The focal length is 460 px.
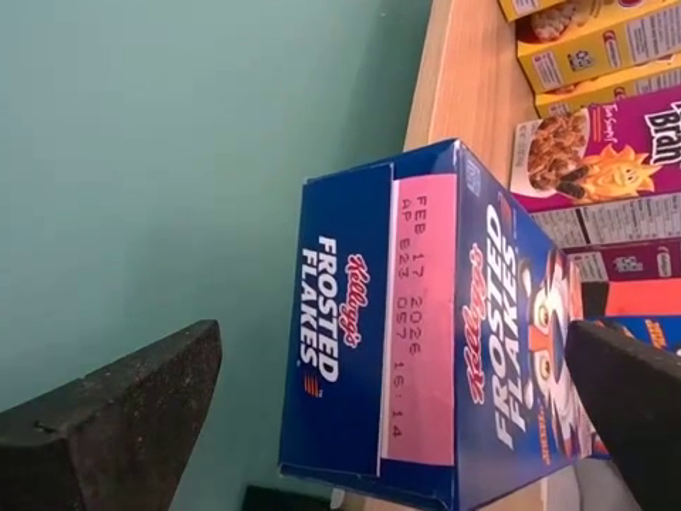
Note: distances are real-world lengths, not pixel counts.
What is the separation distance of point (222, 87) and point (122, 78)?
3.7cm

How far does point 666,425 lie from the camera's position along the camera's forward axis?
75 mm

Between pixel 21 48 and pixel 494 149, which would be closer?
pixel 21 48

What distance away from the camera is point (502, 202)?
0.332ft

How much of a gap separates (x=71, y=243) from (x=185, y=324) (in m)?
0.040

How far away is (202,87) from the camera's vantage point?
0.505ft

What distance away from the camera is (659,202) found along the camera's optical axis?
0.696 ft

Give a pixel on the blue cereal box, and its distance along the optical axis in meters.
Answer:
(422, 327), 0.076 meters

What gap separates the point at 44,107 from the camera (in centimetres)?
11.4

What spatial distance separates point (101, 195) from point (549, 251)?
12.7 cm

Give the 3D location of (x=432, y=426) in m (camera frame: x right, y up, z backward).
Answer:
(0.014, -0.027, -0.071)

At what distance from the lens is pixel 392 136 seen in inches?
10.10

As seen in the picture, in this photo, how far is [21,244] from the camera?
0.108 m

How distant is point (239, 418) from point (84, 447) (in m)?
0.096

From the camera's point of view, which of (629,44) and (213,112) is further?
(629,44)

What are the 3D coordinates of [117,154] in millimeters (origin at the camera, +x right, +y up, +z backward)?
(-61, 28, -128)

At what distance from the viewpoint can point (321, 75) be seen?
20.8 cm

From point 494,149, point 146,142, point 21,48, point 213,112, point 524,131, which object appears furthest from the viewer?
point 524,131
